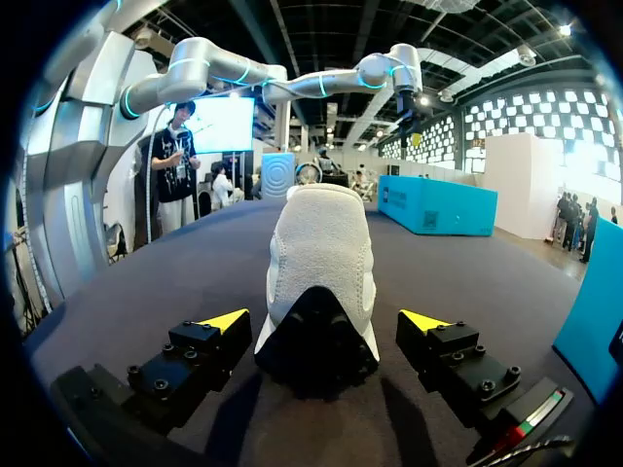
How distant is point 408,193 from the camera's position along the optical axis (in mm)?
510

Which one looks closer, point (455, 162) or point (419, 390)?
point (419, 390)

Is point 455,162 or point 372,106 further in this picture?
point 372,106

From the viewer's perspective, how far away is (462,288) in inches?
8.98

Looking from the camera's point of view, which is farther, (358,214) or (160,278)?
(160,278)

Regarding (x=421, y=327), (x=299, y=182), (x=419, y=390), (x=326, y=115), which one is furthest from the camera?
(x=326, y=115)

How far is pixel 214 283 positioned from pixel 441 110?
25.462ft

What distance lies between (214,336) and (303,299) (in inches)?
1.74

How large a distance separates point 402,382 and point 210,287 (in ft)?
0.75

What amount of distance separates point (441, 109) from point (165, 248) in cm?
756.0

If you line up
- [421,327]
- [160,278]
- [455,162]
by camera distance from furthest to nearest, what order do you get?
[455,162], [160,278], [421,327]

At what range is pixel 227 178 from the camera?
12.034 feet

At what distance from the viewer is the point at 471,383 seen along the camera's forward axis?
36 millimetres

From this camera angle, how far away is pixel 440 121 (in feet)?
17.52

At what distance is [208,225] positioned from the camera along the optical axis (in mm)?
515

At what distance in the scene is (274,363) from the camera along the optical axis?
0.11 meters

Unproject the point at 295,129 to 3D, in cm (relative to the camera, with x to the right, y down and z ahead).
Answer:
(-111.5, -417.6, 699.2)

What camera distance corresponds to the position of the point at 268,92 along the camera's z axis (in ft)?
2.00

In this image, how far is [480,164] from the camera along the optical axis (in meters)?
4.20

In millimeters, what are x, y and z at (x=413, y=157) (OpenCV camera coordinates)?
(3272, -3036, 6652)

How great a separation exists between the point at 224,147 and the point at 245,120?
375mm

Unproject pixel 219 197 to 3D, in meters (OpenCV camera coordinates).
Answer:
(-2.028, -0.796, 3.536)

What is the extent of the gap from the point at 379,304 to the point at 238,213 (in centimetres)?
60.9
